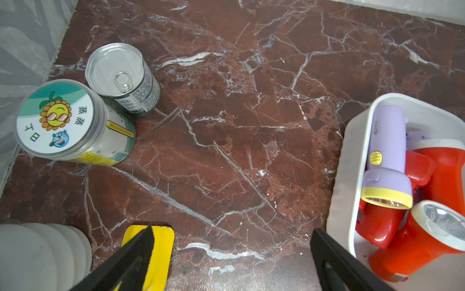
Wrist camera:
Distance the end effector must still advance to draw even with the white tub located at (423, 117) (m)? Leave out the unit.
0.179
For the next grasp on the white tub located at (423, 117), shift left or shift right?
right
